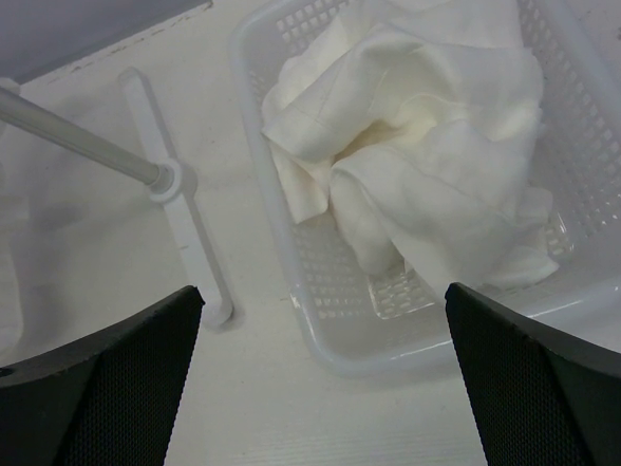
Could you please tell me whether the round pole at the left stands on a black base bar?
No, the base bar is white.
I'm trying to figure out how much farther back the spot at 192,116 is than the crumpled white cloth located at 425,133. Any idea? A rough figure will do.
About 9 inches further away.
Estimate the distance from the camera to the basket located at 604,154. A rough figure will do.
About 11 inches.
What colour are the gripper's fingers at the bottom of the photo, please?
Black.
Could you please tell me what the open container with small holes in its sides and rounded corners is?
It is a plastic basket.
